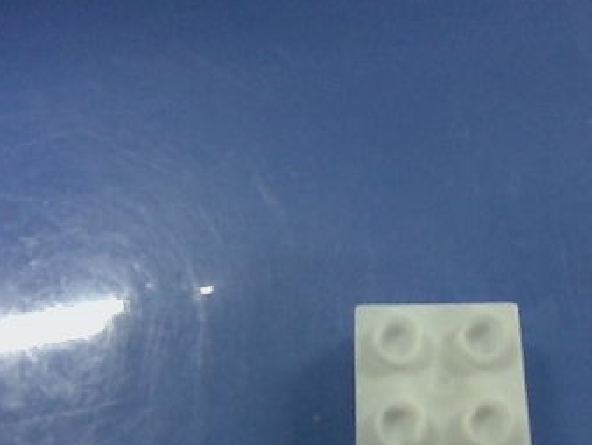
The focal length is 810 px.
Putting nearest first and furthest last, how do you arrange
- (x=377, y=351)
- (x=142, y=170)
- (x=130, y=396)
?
(x=377, y=351) → (x=130, y=396) → (x=142, y=170)

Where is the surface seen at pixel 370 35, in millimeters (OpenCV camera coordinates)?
(19, -47, 208)

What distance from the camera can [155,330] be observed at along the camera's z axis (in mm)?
179

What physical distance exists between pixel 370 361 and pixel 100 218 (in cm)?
7.5

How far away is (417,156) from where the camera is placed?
19.3 centimetres

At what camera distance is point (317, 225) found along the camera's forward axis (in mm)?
187

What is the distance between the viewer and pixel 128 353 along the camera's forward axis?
17.7cm

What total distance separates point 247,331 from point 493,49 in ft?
0.31

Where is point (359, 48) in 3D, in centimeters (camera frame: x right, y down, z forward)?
(1.6, -4.4, 20.7)

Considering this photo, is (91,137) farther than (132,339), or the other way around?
(91,137)

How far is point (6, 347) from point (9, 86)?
0.07 metres

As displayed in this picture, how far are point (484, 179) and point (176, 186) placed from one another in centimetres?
7.2

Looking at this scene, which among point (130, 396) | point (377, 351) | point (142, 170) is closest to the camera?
point (377, 351)

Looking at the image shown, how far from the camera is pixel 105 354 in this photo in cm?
17.7

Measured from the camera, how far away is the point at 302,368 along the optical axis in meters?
0.17

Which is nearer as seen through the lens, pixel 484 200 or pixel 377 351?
pixel 377 351

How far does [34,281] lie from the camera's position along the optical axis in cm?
18.5

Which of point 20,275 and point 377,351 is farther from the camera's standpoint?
point 20,275

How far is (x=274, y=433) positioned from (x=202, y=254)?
0.144ft

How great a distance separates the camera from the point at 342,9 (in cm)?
21.2

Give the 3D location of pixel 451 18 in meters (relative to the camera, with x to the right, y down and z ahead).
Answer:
(0.040, -0.052, 0.209)

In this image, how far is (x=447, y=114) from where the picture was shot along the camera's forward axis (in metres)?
0.20

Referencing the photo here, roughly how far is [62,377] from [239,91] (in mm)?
79
